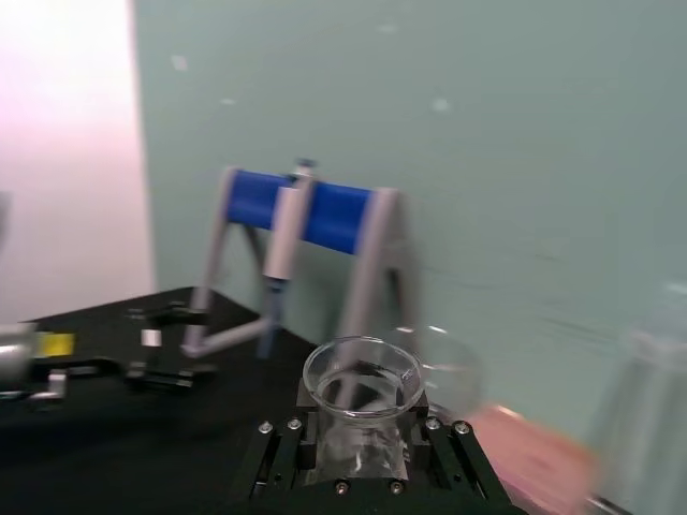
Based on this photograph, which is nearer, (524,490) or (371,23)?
(524,490)

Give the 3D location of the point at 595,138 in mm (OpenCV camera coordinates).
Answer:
(216, -101, 355)

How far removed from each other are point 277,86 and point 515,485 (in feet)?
1.915

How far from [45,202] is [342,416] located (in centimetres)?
101.8

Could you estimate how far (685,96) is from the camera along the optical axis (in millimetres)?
310

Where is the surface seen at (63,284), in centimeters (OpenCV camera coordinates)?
(-64.5, 6.3, 97.7)

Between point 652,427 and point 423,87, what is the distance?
390 mm

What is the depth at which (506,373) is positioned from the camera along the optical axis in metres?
0.453

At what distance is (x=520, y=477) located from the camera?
0.355 meters

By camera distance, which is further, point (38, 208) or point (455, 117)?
point (38, 208)

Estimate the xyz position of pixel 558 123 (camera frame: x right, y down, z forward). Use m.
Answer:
(0.194, -0.119, 0.373)

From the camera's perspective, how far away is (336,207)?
0.453 m

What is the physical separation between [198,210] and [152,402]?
46.0 cm

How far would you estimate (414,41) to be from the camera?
459mm

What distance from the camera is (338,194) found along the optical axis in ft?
1.484

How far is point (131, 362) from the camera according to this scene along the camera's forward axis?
14.80 inches

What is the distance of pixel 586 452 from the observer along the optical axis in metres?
0.382

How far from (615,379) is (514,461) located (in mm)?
116

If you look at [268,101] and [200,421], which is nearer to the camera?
[200,421]

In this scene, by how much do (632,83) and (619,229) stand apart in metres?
0.116

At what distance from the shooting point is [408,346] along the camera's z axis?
0.468 m

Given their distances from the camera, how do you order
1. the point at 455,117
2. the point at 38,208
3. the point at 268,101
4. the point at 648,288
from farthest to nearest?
the point at 38,208, the point at 268,101, the point at 455,117, the point at 648,288

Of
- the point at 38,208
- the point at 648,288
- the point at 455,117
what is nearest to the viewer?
the point at 648,288
